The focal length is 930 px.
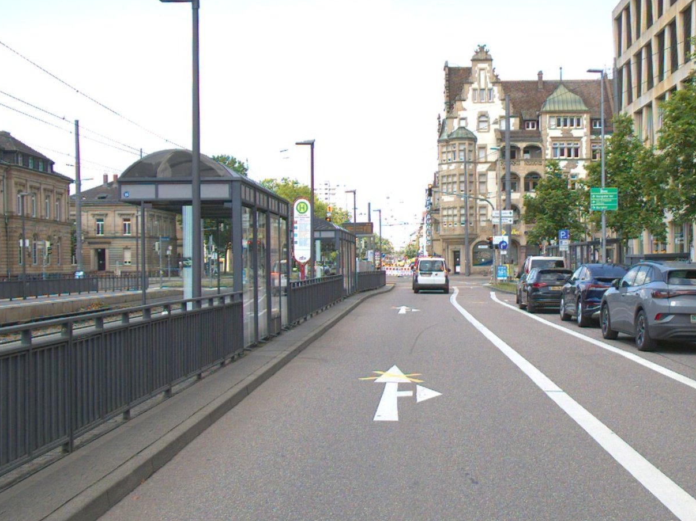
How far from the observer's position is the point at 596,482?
253 inches

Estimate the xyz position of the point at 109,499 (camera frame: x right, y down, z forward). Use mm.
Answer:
(-1457, 1406, 5879)

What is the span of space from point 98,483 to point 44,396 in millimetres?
716

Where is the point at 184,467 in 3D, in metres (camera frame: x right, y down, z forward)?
(-1.23, 1.50, 7.21)

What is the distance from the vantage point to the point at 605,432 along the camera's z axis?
836 centimetres

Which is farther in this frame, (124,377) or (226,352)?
(226,352)

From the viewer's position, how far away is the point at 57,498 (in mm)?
5685

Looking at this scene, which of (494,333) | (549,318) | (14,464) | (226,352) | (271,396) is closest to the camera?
(14,464)

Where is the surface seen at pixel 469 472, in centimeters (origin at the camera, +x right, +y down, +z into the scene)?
(90, 151, 687)

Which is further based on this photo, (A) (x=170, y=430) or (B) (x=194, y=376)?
(B) (x=194, y=376)

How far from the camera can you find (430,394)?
1089 cm

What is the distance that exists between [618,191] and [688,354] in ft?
64.9

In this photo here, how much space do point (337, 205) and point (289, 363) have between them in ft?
166

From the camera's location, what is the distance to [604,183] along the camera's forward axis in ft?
127

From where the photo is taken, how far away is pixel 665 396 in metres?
10.6

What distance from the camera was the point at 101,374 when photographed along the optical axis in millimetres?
7649

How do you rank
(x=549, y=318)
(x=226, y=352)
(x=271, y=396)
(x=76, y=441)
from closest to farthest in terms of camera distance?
(x=76, y=441)
(x=271, y=396)
(x=226, y=352)
(x=549, y=318)

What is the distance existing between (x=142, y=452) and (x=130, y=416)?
136 cm

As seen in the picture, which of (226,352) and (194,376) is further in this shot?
(226,352)

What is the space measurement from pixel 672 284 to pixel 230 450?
1058cm

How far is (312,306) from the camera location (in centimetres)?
2371

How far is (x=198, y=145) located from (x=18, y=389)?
6281 mm

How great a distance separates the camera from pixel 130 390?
8393mm
